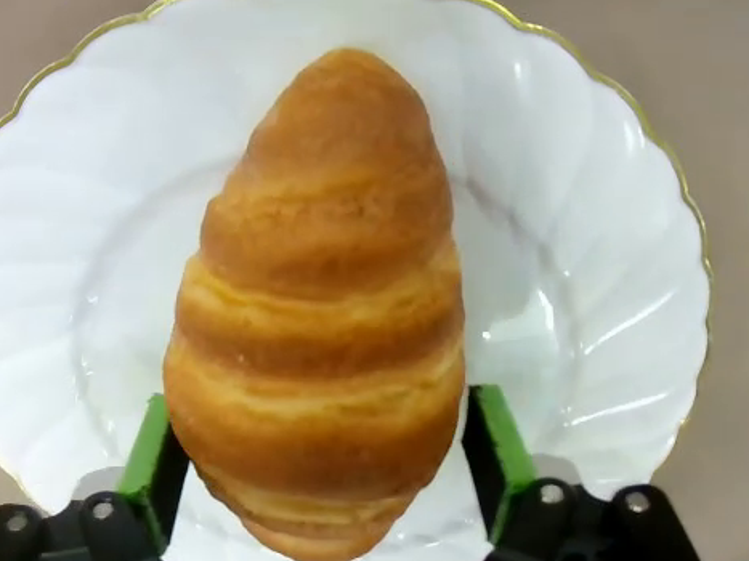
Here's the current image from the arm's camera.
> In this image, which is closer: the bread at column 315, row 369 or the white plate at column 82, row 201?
The bread
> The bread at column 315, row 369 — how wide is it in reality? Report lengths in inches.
About 2.3 in
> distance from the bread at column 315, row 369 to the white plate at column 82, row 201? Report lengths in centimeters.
About 6.4 cm
